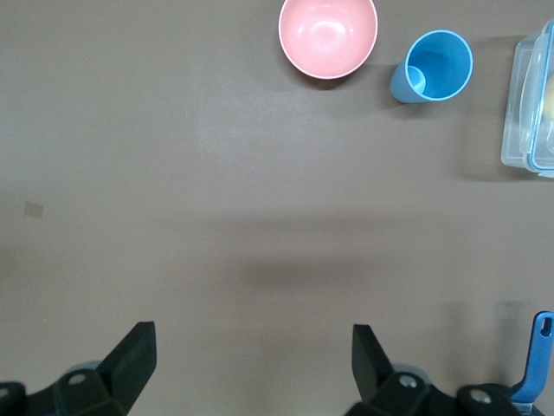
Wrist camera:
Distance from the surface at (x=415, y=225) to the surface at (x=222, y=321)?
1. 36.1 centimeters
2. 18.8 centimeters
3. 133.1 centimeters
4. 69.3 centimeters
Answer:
1
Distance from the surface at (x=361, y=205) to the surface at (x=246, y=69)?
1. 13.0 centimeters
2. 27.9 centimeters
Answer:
2
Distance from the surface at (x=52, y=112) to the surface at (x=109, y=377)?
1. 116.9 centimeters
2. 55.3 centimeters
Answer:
2
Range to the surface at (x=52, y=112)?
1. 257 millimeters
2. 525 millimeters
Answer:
2
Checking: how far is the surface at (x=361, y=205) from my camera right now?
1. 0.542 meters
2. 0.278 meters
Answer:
1
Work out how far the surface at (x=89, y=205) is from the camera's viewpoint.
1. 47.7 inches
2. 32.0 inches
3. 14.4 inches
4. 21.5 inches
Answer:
4
